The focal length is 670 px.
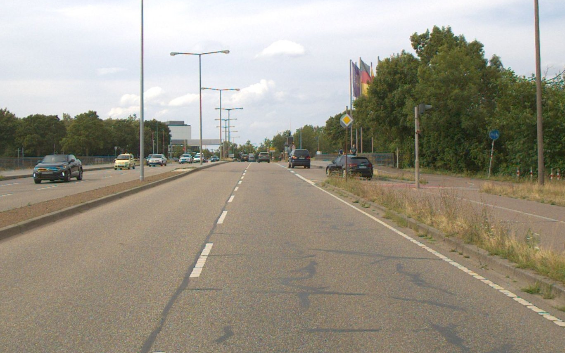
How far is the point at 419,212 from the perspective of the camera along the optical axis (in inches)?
558

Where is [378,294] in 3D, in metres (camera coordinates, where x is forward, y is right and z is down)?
(7.39, 1.05, 1.24)

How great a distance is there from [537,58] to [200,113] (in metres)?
42.8

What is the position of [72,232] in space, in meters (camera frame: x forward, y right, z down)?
(12.54, -3.96, 1.00)

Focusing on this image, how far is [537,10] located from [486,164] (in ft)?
62.5

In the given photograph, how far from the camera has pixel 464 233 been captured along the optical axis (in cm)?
1090

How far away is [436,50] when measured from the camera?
164ft

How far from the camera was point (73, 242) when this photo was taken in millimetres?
11145

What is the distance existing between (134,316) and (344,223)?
8.65 m

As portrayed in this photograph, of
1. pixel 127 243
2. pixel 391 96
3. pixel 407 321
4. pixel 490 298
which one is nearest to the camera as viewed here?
pixel 407 321

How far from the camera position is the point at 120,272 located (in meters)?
8.55

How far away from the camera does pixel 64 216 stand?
14.8m

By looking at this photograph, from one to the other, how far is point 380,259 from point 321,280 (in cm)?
195

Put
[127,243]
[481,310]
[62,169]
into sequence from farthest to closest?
[62,169], [127,243], [481,310]

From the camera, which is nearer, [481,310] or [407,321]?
[407,321]

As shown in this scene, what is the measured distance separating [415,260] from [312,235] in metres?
2.96

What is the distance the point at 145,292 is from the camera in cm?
738

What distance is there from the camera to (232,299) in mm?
7168

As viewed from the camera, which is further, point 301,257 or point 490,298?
point 301,257

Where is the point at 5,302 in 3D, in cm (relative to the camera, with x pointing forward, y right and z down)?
(692, -288, 125)

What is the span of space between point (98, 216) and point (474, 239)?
870 centimetres

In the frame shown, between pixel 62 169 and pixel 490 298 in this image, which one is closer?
pixel 490 298

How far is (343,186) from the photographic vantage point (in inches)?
1001
